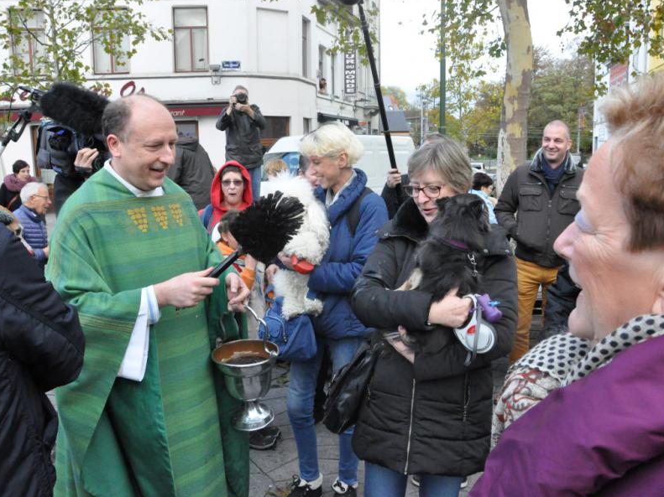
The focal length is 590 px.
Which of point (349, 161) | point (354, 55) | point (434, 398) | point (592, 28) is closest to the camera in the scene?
point (434, 398)

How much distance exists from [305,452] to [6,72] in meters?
11.4

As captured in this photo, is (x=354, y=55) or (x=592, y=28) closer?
(x=592, y=28)

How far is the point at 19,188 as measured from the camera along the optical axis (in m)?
9.24

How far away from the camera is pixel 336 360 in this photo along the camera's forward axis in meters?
3.33

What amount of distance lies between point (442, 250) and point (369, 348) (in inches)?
20.6

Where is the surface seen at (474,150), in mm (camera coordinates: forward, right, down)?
(60388, 14708, -10118)

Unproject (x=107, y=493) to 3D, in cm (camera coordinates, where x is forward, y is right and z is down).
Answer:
(235, -89, 97)

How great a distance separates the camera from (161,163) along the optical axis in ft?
8.05

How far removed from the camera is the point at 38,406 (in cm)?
186

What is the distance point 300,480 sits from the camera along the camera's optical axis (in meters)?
3.38

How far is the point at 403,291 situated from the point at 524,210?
10.5 feet

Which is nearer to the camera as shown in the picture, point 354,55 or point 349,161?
point 349,161

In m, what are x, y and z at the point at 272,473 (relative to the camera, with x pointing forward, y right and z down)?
(3.70, -0.37, 1.41)

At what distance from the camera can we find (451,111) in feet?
99.5

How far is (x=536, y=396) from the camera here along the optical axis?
1.22m

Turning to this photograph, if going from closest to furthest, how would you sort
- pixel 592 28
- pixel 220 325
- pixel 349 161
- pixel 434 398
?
1. pixel 434 398
2. pixel 220 325
3. pixel 349 161
4. pixel 592 28

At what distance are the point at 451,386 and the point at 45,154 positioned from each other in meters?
3.11

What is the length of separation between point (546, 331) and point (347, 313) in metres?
1.89

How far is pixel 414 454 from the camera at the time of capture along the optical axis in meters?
2.17

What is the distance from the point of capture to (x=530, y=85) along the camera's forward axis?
7.21 m

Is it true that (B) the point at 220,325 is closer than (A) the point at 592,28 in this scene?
Yes

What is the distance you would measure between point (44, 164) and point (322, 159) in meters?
1.99
